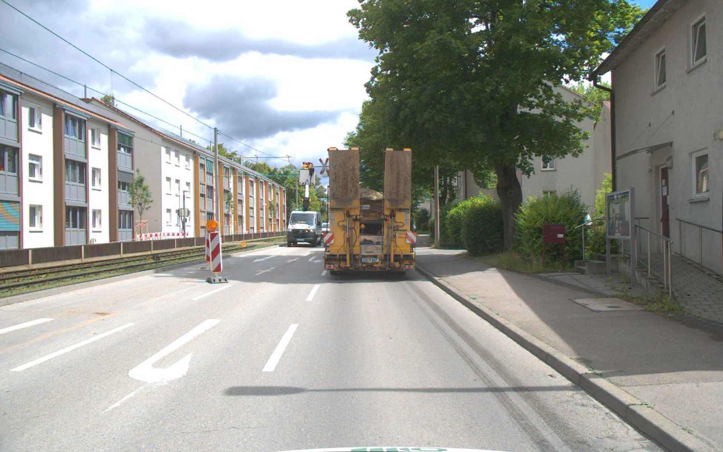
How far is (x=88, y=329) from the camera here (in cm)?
909

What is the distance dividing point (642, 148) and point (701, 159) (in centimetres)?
355

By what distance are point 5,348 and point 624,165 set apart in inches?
664

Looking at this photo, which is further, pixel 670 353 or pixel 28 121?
pixel 28 121

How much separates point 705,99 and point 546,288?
505 cm

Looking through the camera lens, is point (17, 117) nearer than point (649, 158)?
No

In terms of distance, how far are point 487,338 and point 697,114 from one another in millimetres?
8280

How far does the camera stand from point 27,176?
107 ft

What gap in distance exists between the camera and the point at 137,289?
14.4m

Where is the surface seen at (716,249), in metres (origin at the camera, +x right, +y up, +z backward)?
(7.18, -0.52, -12.49)

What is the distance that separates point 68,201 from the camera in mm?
35794

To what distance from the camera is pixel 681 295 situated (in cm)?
951

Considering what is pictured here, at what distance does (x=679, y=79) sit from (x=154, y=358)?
1301 cm

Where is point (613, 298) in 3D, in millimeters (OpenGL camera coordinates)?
(4480, -1320, -11058)

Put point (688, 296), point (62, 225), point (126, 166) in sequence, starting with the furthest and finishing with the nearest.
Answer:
1. point (126, 166)
2. point (62, 225)
3. point (688, 296)

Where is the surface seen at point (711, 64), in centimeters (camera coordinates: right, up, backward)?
(708, 309, -1251)

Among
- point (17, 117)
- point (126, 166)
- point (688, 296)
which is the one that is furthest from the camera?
point (126, 166)

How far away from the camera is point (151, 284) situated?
51.4 ft

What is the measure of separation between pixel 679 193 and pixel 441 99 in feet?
26.4

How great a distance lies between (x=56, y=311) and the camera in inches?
424

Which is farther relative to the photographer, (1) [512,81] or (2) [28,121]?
(2) [28,121]

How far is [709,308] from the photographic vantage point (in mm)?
9075

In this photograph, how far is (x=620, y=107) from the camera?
1902cm
